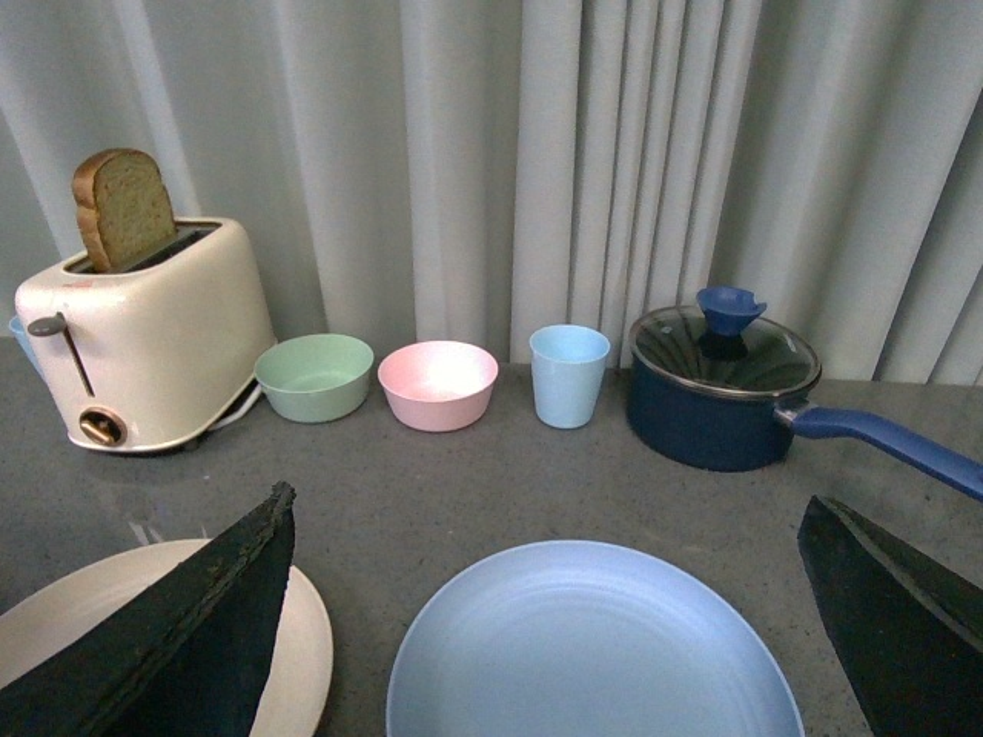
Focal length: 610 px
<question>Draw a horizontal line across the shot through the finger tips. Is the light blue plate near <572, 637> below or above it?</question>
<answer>below</answer>
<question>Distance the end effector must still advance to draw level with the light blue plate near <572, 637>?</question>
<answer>17.8 centimetres</answer>
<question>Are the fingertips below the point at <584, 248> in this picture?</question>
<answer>yes</answer>
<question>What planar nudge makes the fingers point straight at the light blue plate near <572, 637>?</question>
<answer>right by 4.3 centimetres, down by 27.0 centimetres</answer>
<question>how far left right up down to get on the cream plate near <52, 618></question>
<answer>left by 28.4 centimetres, down by 25.2 centimetres</answer>
